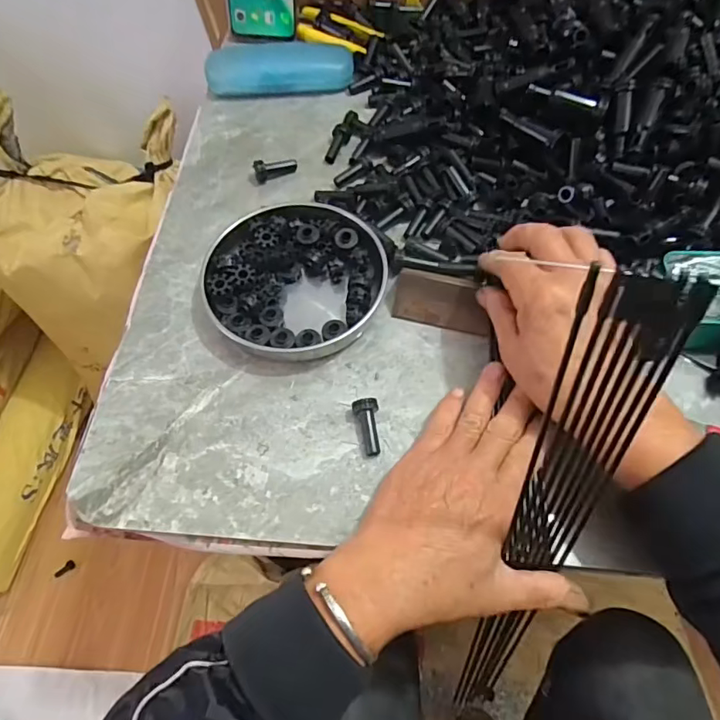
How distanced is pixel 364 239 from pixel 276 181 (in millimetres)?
131

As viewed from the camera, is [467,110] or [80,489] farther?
[467,110]

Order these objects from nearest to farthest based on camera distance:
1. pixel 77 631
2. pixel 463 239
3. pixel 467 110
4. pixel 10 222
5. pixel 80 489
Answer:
pixel 80 489 < pixel 463 239 < pixel 467 110 < pixel 10 222 < pixel 77 631

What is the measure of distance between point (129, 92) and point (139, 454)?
0.723 meters

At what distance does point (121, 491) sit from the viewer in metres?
0.342

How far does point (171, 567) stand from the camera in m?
1.070

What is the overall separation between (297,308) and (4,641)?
1.101 m

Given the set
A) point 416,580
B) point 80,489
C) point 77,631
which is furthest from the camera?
point 77,631

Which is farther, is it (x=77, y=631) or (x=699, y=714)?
(x=77, y=631)

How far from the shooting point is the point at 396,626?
0.266 m

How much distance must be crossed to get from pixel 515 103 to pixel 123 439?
43.3cm

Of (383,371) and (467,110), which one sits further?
(467,110)

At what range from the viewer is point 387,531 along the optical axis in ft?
0.947

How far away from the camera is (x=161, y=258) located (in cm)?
44.2

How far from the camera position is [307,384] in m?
0.378

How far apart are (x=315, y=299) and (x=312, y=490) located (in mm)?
167

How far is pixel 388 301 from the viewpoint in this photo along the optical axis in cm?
41.3

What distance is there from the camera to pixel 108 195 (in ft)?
2.484

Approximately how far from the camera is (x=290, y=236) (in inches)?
16.62

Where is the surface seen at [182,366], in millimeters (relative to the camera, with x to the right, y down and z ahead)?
(-135, 5, 389)

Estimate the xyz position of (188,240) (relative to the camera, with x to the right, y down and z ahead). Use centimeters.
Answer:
(-15.0, -10.5, 44.9)

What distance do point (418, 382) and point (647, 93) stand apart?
0.998 feet

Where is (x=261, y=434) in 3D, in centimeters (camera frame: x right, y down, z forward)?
(-6.9, 5.3, 36.0)
